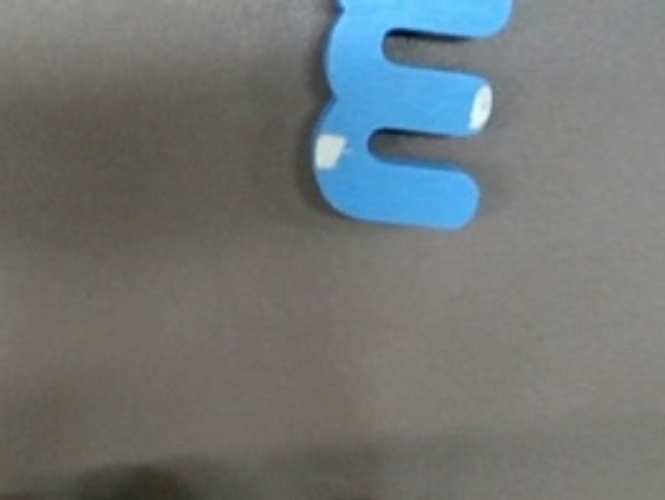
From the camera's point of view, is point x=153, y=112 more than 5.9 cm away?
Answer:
Yes.
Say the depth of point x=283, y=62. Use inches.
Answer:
Around 5.5 in.
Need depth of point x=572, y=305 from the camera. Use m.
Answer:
Around 0.154 m.
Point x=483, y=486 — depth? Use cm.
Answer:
Around 15.9 cm.
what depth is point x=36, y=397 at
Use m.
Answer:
Around 0.147 m.
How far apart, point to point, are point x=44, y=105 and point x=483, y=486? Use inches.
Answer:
Around 3.5 in.
